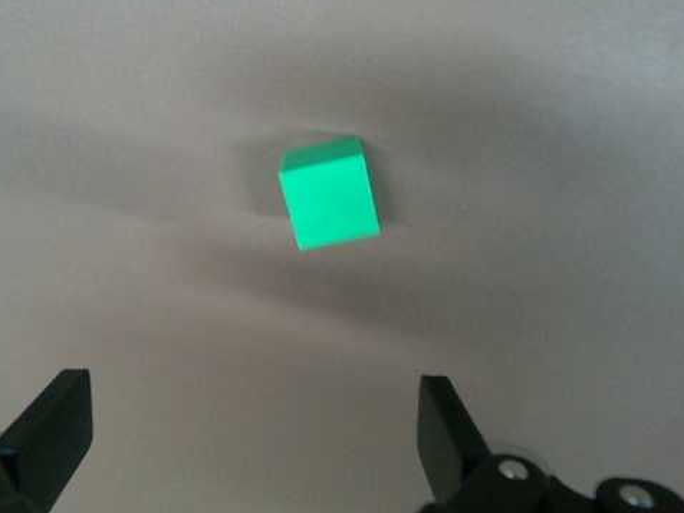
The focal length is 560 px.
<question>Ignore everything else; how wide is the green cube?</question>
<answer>Roughly 1.3 inches</answer>
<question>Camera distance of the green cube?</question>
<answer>Roughly 8.5 inches</answer>
